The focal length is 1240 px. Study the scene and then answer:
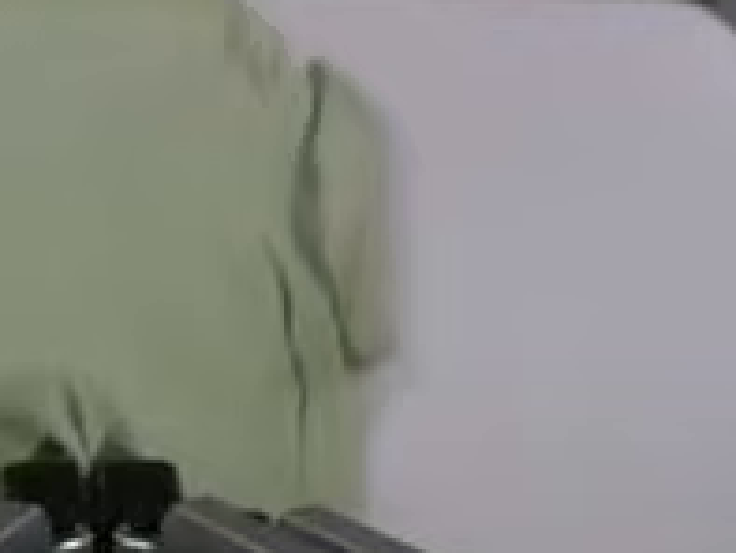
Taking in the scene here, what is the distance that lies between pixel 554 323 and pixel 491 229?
0.199ft

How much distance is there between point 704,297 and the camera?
48.1 centimetres

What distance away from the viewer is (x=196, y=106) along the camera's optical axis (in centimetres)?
54.4

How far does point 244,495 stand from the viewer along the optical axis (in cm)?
34.6

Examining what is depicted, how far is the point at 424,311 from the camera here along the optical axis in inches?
17.47

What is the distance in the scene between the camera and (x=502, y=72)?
2.054 feet

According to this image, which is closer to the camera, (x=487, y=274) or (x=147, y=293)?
(x=147, y=293)

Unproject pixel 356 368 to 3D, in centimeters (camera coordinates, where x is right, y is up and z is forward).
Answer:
(-0.5, -2.9, 41.0)

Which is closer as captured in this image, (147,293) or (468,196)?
(147,293)

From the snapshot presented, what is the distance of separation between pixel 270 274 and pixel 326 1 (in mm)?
276

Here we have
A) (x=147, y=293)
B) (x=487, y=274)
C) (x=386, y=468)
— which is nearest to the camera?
(x=386, y=468)

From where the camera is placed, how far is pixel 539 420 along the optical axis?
405mm

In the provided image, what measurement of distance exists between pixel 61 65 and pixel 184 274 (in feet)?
0.583

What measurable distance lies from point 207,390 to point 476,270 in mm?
129

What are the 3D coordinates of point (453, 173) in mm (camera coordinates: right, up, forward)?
(32, 42, 529)

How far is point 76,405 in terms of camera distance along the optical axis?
0.346 meters

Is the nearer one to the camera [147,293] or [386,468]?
[386,468]

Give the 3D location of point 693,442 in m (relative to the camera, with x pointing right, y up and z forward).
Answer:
(0.093, -0.049, 0.408)

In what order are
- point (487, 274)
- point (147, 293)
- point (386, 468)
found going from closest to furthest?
point (386, 468), point (147, 293), point (487, 274)

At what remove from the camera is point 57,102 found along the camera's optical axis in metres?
0.528

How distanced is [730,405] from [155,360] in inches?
7.12

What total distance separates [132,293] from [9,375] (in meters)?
0.069

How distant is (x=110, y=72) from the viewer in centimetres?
56.1
